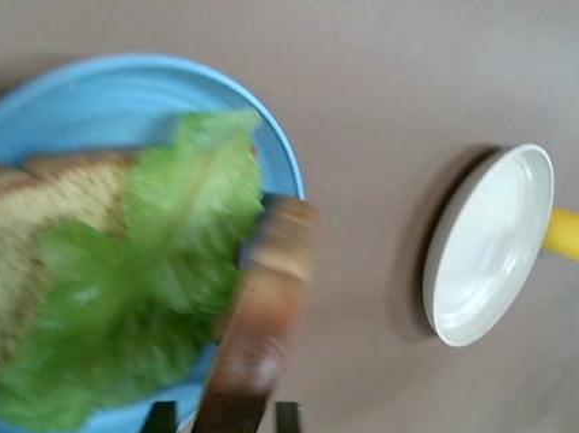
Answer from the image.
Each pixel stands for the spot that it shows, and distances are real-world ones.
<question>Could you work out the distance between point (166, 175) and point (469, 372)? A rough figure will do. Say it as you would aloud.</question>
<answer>five hundred seventeen millimetres</answer>
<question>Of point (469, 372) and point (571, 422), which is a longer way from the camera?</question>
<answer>point (571, 422)</answer>
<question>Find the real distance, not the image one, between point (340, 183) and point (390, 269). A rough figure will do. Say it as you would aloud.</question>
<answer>one hundred thirteen millimetres</answer>
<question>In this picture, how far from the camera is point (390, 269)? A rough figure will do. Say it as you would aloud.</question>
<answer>four hundred twenty-eight millimetres</answer>
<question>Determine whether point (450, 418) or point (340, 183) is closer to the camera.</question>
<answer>point (340, 183)</answer>
